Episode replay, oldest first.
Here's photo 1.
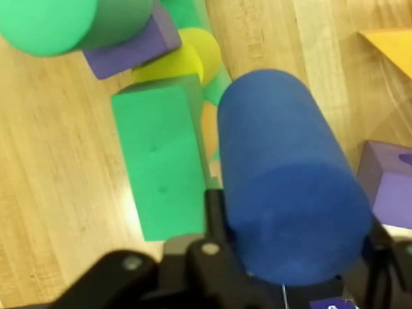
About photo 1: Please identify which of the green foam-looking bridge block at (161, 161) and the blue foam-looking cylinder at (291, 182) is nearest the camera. The blue foam-looking cylinder.
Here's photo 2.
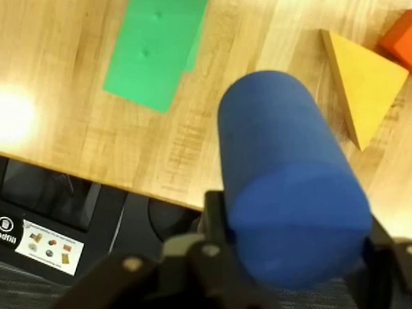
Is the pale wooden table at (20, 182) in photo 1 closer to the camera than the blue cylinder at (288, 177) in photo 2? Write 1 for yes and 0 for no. 0
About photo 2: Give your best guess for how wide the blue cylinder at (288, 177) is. 3.6 centimeters.
